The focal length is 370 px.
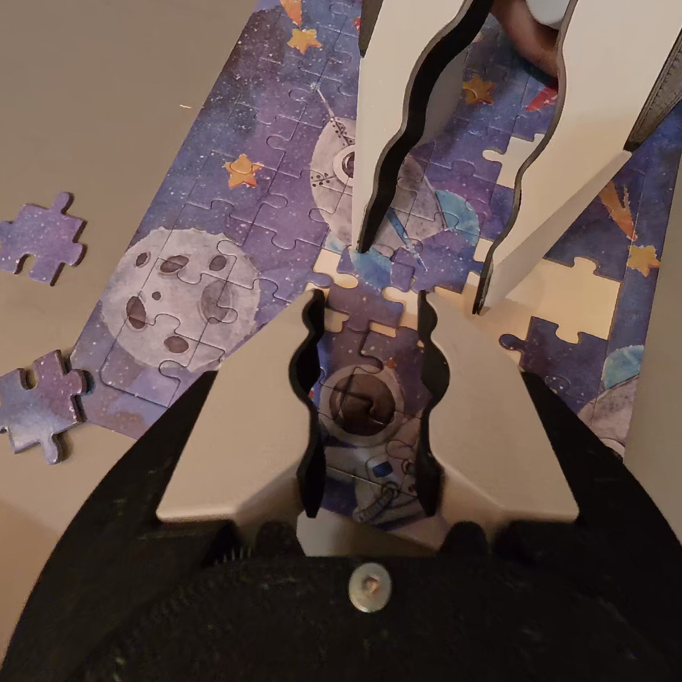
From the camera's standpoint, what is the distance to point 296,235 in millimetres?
160

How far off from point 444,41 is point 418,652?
0.142m

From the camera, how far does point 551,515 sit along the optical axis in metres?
0.060

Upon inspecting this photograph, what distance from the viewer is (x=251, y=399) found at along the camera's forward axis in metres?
0.089

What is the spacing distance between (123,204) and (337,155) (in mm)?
95

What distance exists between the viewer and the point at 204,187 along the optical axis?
0.553 feet

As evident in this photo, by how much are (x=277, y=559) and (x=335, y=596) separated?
0.033 feet

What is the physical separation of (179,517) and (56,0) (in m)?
0.261

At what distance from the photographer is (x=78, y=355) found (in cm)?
15.8

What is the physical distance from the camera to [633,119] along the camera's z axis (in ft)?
0.282

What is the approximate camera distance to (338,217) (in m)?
0.160

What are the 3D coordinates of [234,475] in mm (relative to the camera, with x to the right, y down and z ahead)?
(-19, 25, 72)

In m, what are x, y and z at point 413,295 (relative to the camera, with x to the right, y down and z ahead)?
(0.031, -0.019, 0.151)

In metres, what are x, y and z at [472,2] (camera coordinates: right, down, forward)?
(0.037, -0.093, 0.097)

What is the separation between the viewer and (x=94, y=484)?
0.147 meters

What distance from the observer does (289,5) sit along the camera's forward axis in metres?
0.185

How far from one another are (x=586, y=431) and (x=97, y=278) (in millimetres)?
182

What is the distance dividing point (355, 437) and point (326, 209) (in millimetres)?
97
